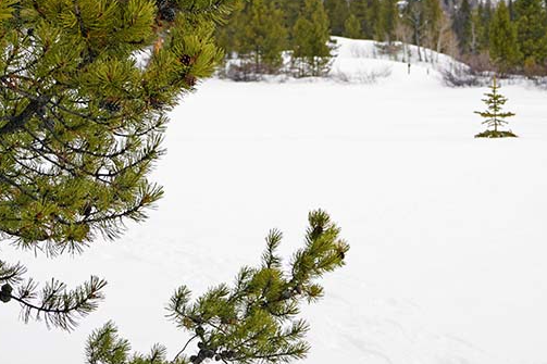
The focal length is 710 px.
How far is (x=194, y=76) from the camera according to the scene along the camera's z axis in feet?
7.41

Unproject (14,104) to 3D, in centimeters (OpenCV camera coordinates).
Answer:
(-76, -24, 235)

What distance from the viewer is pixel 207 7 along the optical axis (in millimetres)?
2284

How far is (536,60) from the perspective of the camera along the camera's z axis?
52263mm

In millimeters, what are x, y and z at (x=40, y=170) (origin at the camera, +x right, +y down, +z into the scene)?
(-861, -58, 2955)

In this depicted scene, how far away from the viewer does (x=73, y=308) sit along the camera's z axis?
9.89 ft

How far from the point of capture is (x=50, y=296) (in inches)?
118

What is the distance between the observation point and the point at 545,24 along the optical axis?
2042 inches

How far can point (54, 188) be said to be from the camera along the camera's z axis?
113 inches

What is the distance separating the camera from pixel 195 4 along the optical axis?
2259 millimetres

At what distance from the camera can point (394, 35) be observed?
250 feet

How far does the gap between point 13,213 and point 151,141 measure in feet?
1.82

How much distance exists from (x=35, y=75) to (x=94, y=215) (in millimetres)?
905

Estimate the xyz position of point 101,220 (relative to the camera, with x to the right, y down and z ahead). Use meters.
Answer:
(-0.65, 0.14, 3.00)
